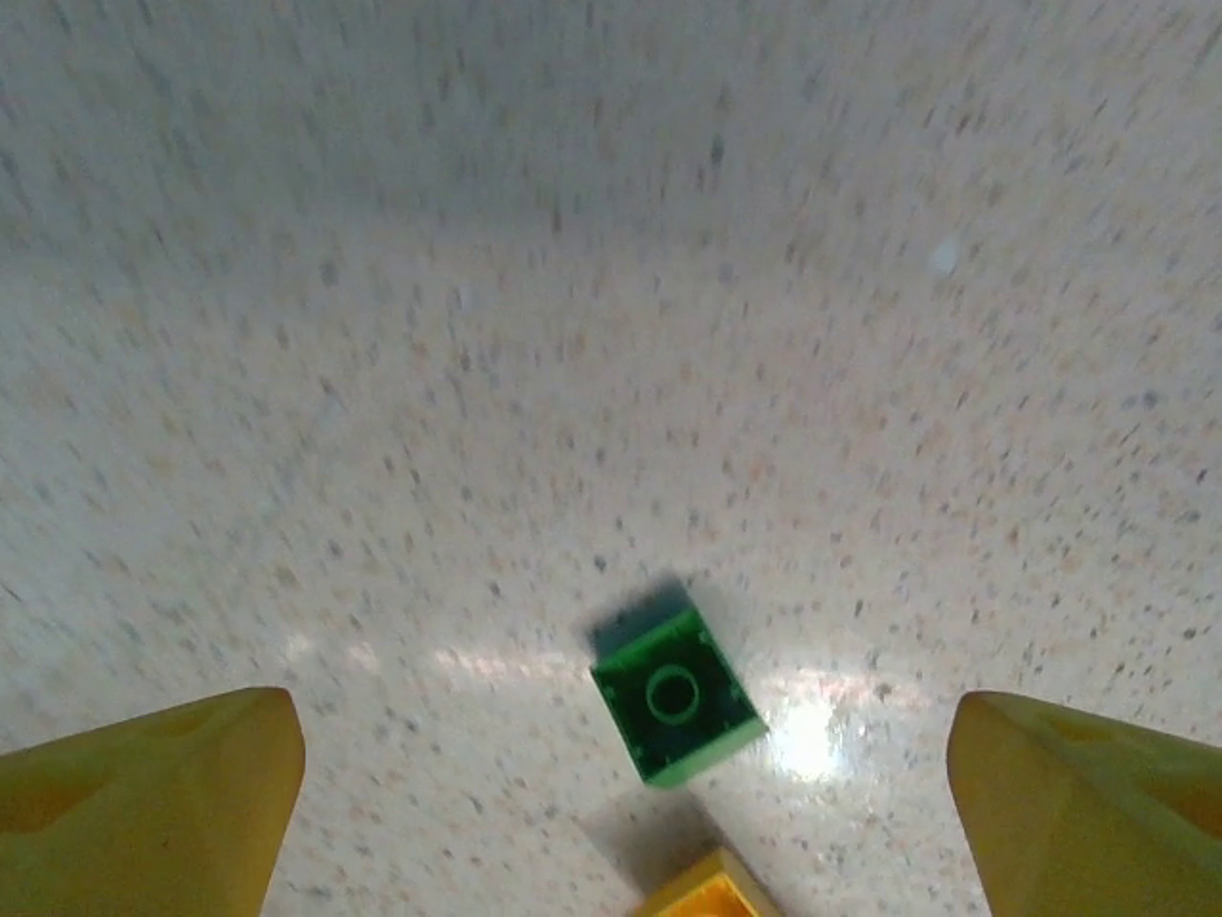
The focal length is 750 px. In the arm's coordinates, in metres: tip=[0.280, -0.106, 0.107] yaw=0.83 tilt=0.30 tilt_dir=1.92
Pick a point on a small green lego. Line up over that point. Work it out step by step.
Small green lego: at (680, 707)
Where the gripper would land: (567, 513)
Error right in the image ≈ 0.026 m
Error up in the image ≈ -0.045 m
Image right, in the arm's axes = (cos(yaw), sin(yaw)) = (cos(0.83), sin(0.83)) = (0.675, 0.738)
Image up, in the arm's axes = (-sin(yaw), cos(yaw)) = (-0.738, 0.675)
Move = error right · image right + error up · image up = 0.026 · (0.675, 0.738) + (-0.045) · (-0.738, 0.675) = (0.051, -0.011) m
New position = tip + move = (0.280, -0.106) + (0.051, -0.011) = (0.331, -0.117) m
Length of the move = √(0.051² + (-0.011)²) = 0.052 m
Lined up to begin with (within 0.02 m)? 0.052 ≥ 0.02, so no
